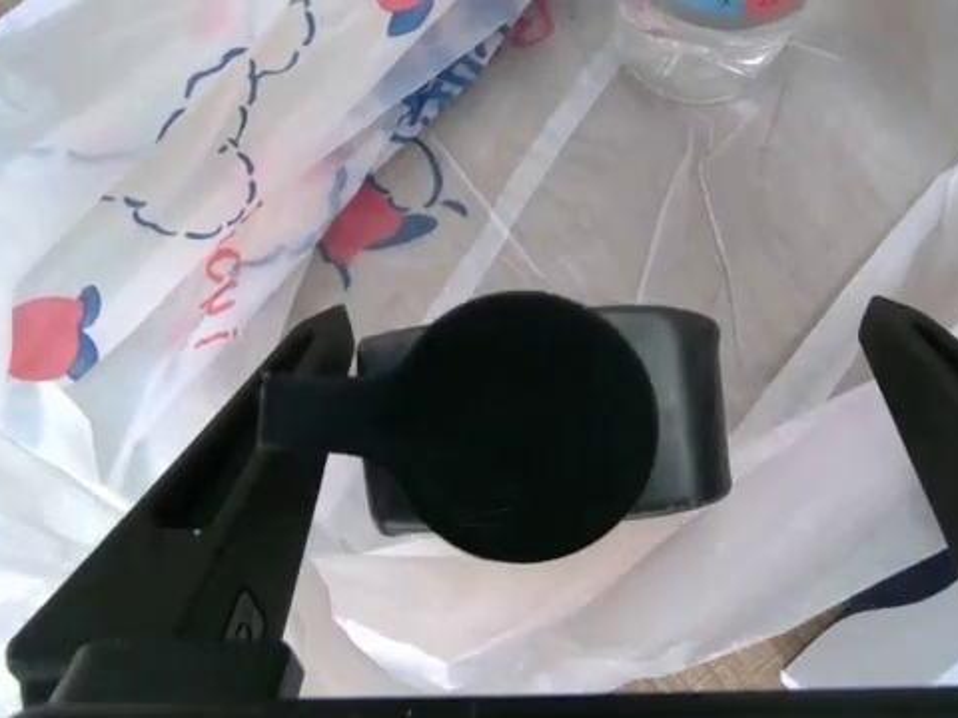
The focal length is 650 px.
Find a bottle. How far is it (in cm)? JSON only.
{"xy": [699, 46], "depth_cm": 19.5}
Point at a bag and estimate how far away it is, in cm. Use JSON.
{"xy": [943, 166], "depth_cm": 19.9}
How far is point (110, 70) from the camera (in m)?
0.151
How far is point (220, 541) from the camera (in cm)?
7.2
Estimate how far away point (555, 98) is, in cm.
22.2
